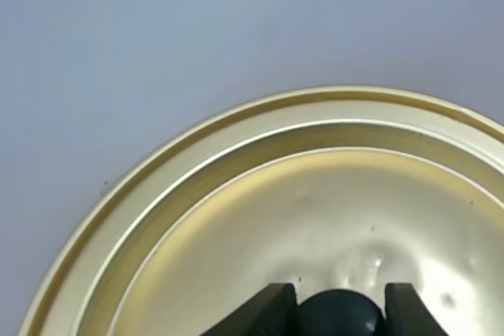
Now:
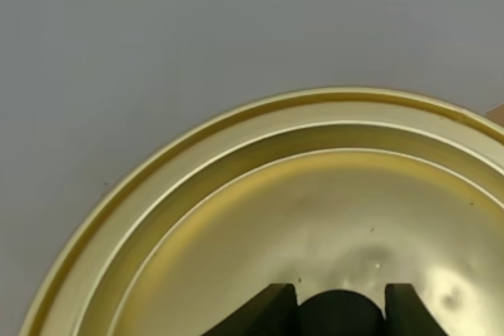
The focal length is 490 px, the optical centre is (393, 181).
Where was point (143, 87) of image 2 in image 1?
hidden
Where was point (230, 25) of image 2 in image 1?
hidden
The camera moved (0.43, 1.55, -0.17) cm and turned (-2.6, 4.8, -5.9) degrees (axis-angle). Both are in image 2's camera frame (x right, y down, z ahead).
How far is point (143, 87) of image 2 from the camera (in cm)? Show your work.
Same point in image 1: hidden, so can't triangulate
Depth ≈ 18.3 cm
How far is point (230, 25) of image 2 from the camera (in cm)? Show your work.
Same point in image 1: hidden, so can't triangulate
Depth ≈ 18.2 cm
